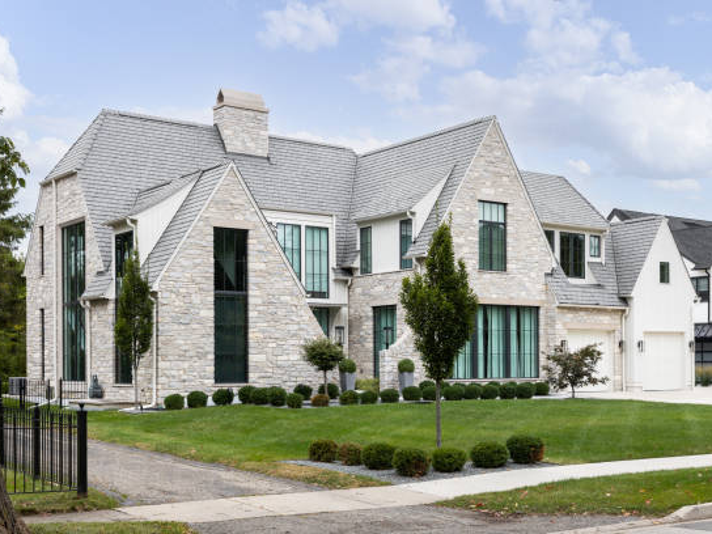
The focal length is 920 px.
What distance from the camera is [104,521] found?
10.8m

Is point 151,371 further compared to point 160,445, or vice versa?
point 151,371

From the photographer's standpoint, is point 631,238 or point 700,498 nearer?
point 700,498

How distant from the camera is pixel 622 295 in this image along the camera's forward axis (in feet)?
122

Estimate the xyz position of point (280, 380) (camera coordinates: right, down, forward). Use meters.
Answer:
(-2.39, 3.60, 29.42)

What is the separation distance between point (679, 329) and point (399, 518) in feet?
99.3

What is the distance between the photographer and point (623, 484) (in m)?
13.1

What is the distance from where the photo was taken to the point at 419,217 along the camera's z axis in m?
32.1

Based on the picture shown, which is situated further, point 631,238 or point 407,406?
point 631,238

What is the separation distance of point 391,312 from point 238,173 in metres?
7.91

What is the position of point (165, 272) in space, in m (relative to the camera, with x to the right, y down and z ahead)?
(-5.62, 0.17, 27.37)

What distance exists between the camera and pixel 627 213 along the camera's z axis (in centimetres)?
6226

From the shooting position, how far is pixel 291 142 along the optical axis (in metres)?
36.9

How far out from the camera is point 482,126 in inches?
1302

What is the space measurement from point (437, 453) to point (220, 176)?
15.8m

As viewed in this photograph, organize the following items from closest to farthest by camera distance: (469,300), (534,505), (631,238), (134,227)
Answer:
(534,505) < (469,300) < (134,227) < (631,238)

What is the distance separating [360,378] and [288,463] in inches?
684

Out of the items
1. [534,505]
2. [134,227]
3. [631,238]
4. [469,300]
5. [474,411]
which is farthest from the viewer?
[631,238]

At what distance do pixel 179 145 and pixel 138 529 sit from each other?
25.6 m

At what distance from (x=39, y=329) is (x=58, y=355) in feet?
7.35

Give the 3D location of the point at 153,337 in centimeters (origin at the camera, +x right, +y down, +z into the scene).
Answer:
(-592, 205, 2718)

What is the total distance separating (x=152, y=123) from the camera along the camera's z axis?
34081 millimetres

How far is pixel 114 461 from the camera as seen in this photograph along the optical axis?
16.4 m
